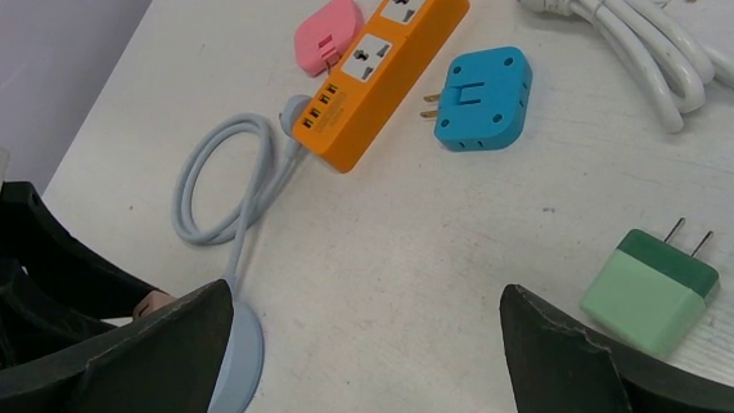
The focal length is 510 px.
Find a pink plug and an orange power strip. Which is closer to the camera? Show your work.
Pink plug: at (324, 36), depth ~ 42.8 cm
Orange power strip: at (424, 7), depth ~ 34.8 cm
Depths: 34.8 < 42.8
Answer: orange power strip
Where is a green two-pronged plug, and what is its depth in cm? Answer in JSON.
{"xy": [649, 293], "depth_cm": 21.4}
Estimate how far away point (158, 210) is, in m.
0.511
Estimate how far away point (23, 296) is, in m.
0.237
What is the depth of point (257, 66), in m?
0.501
